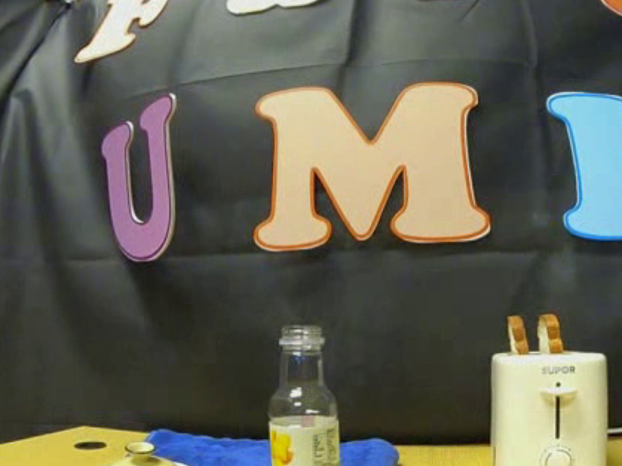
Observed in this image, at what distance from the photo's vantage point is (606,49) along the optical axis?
767 mm

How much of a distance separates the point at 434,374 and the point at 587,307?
284 millimetres

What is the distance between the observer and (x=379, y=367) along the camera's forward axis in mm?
726

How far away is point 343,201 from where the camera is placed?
0.796 m

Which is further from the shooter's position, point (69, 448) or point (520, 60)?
point (520, 60)

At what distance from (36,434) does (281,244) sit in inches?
25.38

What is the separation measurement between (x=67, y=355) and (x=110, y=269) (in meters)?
0.204

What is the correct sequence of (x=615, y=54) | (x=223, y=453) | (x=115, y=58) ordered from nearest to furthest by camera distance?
(x=223, y=453)
(x=615, y=54)
(x=115, y=58)

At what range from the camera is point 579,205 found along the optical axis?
0.701m

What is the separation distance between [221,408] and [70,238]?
1.651ft

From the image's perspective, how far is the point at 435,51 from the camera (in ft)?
2.769

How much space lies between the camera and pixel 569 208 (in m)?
0.707

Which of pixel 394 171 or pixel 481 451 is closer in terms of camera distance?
pixel 481 451

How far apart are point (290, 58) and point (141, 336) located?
26.40 inches

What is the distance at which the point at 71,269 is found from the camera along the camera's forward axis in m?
0.855

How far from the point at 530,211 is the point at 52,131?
1046 mm

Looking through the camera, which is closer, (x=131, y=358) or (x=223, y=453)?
(x=223, y=453)

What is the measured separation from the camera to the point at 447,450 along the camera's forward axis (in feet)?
2.138

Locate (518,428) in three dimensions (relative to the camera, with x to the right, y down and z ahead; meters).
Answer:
(0.231, 0.244, 0.447)

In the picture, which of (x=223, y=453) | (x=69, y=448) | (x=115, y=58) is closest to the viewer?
(x=223, y=453)

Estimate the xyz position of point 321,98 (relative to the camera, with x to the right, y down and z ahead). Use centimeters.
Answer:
(0.9, -28.7, 85.8)

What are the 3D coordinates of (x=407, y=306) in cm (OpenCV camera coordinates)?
(15.4, 13.3, 73.5)

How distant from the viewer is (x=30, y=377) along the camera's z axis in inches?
30.51
